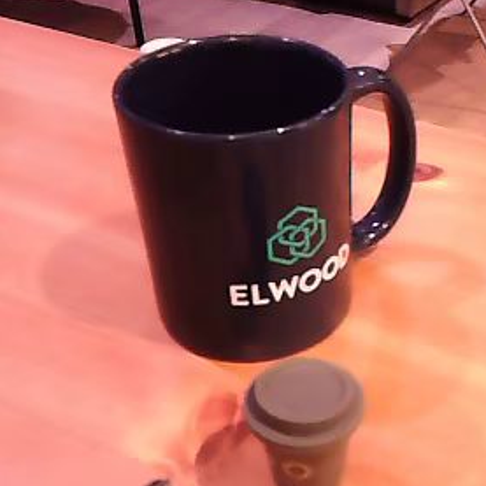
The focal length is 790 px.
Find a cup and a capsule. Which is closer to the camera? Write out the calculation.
Cup: pixel (248, 186), depth ≈ 25.5 cm
Capsule: pixel (304, 430), depth ≈ 22.9 cm
Comparison: 22.9 < 25.5
Closer: capsule
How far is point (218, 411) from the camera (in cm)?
28.7
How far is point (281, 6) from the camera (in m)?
2.72
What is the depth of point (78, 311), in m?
0.33
